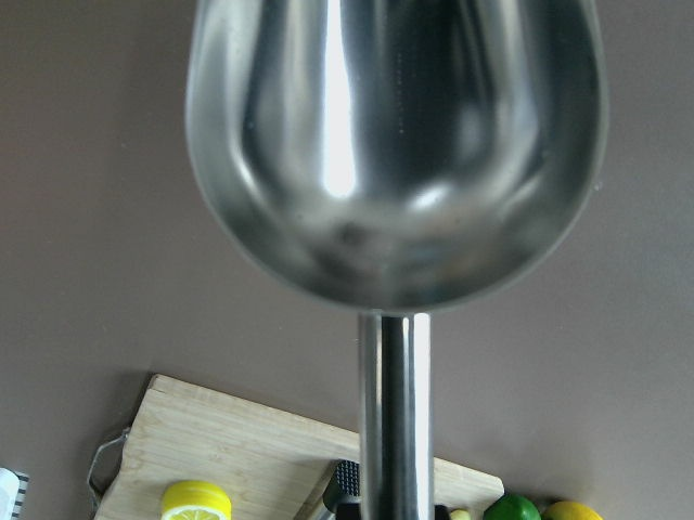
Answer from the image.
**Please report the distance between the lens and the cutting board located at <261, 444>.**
41.0 cm

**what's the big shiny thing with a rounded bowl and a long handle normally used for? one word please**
scooping

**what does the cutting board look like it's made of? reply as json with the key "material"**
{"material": "wood"}

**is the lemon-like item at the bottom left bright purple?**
no, it's yellow.

